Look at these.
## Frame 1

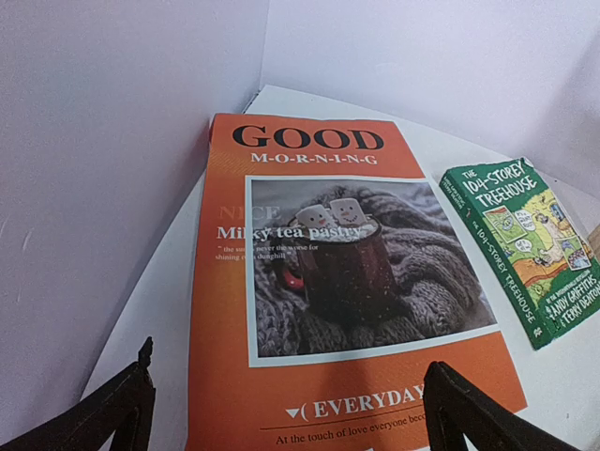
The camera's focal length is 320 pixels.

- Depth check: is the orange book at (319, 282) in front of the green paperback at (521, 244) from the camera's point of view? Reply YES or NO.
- YES.
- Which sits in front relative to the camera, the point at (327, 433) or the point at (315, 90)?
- The point at (327, 433).
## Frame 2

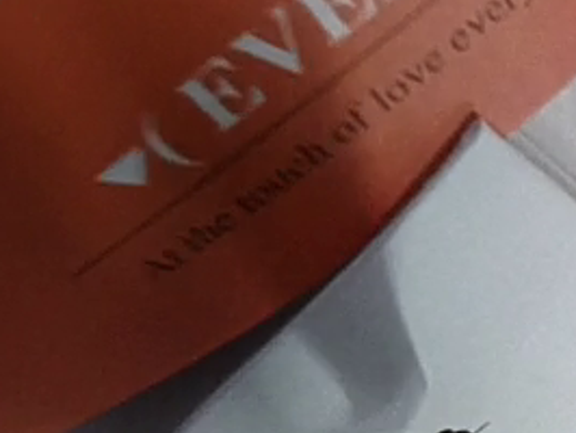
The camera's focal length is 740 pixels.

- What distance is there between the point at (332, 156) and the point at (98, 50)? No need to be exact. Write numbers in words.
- One inch.
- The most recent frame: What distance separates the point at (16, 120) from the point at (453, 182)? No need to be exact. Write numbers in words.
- Two inches.
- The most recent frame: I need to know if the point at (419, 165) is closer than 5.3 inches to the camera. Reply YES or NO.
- YES.
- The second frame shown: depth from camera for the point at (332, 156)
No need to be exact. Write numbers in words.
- Three inches.
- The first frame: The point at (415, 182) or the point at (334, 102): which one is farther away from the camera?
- The point at (334, 102).
